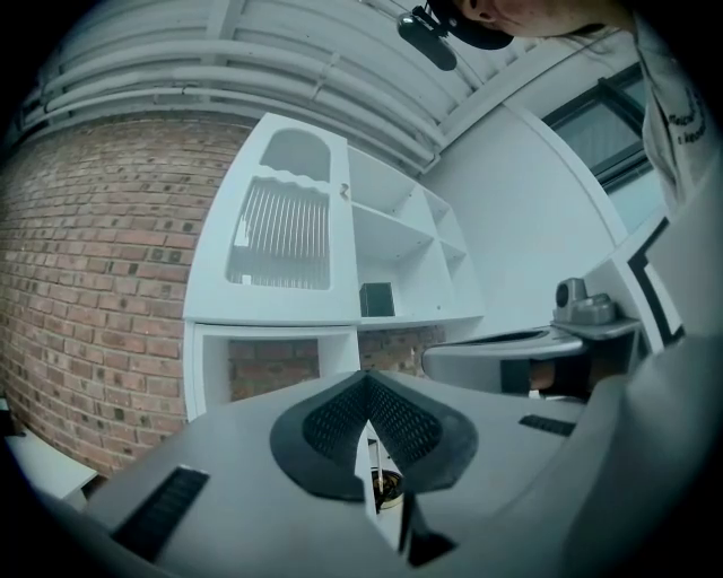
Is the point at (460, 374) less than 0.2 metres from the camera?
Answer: Yes
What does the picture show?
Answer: A fisheye view past a grey gripper shows a white cabinet with shelves against a brick wall, with part of a person at the upper right.
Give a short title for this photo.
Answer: White Cabinet by a Brick Wall
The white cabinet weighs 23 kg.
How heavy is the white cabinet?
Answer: The white cabinet weighs 23 kg.
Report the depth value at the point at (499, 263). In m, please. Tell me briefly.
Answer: 0.879 metres or so.
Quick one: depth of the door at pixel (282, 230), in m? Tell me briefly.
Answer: 0.304 metres or so.
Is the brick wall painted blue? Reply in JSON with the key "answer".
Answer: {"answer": "no"}
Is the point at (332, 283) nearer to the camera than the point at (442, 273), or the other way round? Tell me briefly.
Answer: Going with the point at (332, 283).
